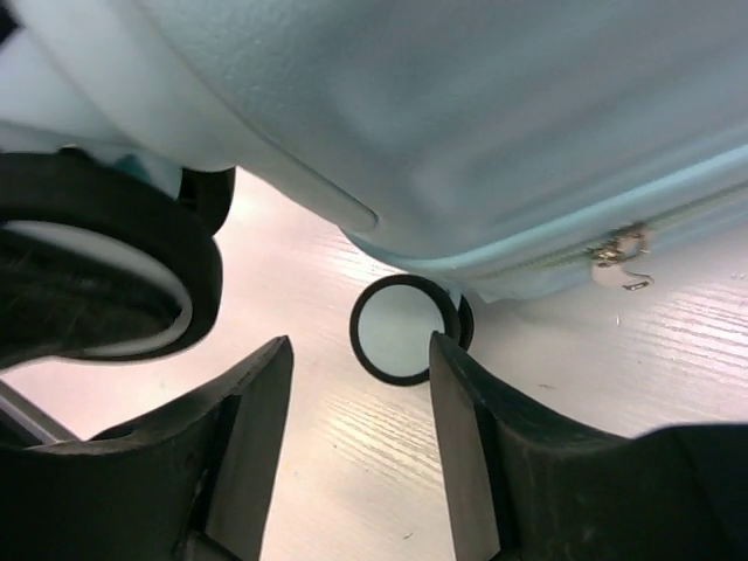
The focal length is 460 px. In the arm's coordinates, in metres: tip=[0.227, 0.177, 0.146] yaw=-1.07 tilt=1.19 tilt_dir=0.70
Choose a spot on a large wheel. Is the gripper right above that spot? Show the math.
Large wheel: pixel (106, 282)
Spot straight below the gripper: (358, 342)
Offset right in the image ≈ -0.006 m
Offset up in the image ≈ 0.001 m
Image right, in the arm's axes = (cos(yaw), sin(yaw)) = (cos(-1.07), sin(-1.07)) = (0.480, -0.877)
Image up, in the arm's axes = (-sin(yaw), cos(yaw)) = (0.877, 0.480)
Move = offset right · image right + offset up · image up = -0.006 · (0.480, -0.877) + 0.001 · (0.877, 0.480) = (-0.002, 0.006) m
Target = tip + move = (0.227, 0.177) + (-0.002, 0.006) = (0.225, 0.183) m
Length of the move = √((-0.002)² + 0.006²) = 0.006 m
Lined up (within 0.02 m)? 0.006 < 0.02, so yes
